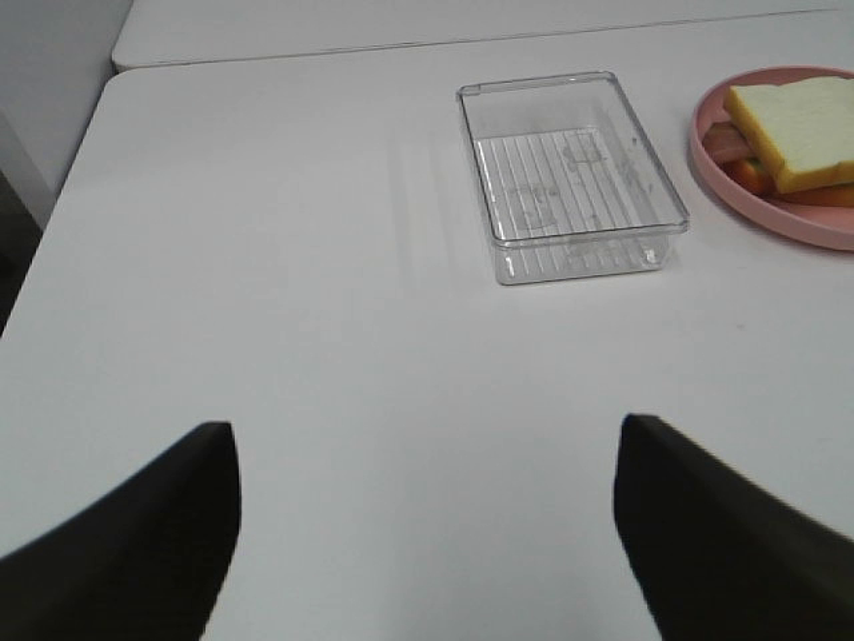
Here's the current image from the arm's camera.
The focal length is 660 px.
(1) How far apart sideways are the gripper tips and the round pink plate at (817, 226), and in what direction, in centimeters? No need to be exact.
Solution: 28 right
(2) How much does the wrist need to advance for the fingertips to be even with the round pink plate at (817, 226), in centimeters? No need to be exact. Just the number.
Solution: 35
